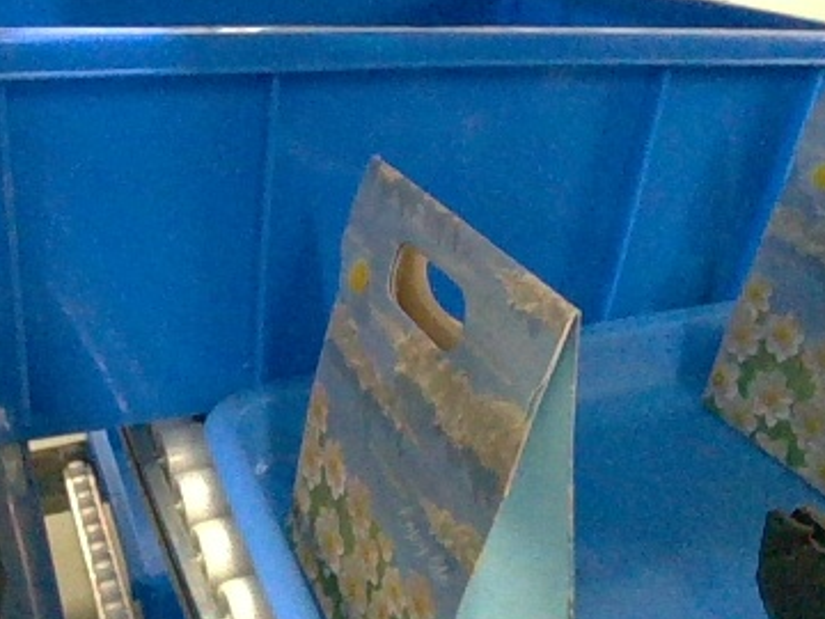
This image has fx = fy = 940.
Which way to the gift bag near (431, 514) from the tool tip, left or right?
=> right
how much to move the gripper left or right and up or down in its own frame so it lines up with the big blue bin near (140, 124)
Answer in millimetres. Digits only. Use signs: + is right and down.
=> [-72, 36]
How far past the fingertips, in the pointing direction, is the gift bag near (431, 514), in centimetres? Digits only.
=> 12.2
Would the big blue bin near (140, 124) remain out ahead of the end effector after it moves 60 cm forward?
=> No
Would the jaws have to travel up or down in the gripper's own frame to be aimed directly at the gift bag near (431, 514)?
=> down
